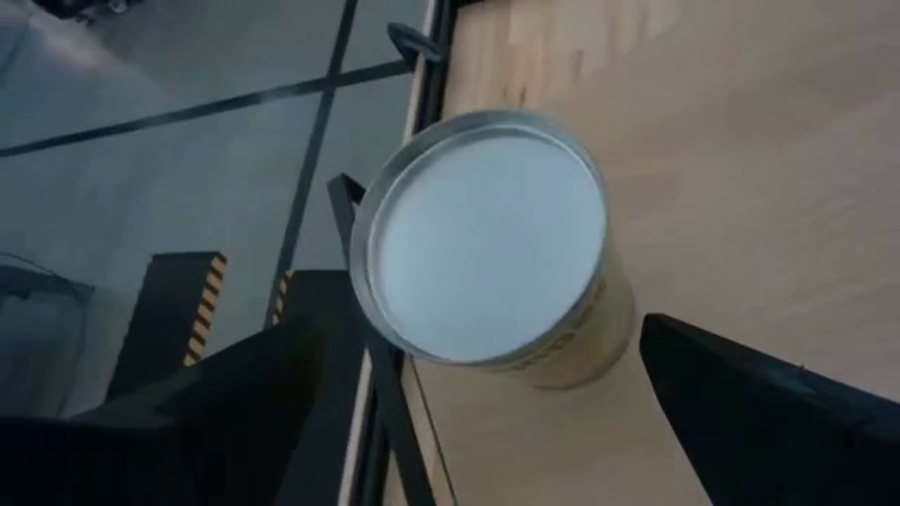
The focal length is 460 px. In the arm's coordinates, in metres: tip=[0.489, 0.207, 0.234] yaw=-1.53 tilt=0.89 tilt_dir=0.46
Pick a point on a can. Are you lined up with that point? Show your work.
Can: pixel (490, 253)
Going straight down, the gripper lands at: (495, 336)
Offset right in the image ≈ 0.001 m
Offset up in the image ≈ 0.020 m
Image right, in the arm's axes = (cos(yaw), sin(yaw)) = (cos(-1.53), sin(-1.53)) = (0.041, -0.999)
Image up, in the arm's axes = (-sin(yaw), cos(yaw)) = (0.999, 0.041)
Move = offset right × image right + offset up × image up = 0.001 × (0.041, -0.999) + 0.020 × (0.999, 0.041) = (0.020, 0.000) m
Target = tip + move = (0.489, 0.207) + (0.020, 0.000) = (0.509, 0.207) m
Distance to move = √(0.020² + 0.000²) = 0.02000 m
Lined up (within 0.02 m)? 0.02000 ≥ 0.02, so no
